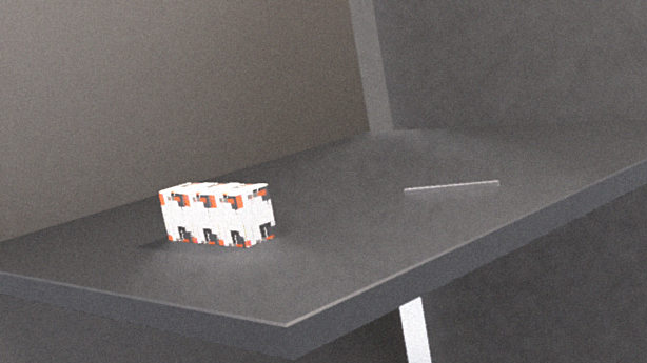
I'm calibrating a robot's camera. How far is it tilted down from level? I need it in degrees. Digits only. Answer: 10
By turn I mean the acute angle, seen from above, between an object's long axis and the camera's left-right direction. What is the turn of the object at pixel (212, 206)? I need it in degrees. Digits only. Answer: 47
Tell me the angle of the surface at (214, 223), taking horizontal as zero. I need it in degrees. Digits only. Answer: 90
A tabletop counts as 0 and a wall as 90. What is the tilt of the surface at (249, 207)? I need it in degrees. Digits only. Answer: 90
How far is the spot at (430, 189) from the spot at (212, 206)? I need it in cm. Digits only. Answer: 26.2
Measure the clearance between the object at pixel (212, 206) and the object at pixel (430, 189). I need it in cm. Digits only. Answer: 18.1
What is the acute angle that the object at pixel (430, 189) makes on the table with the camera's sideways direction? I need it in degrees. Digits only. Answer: 23
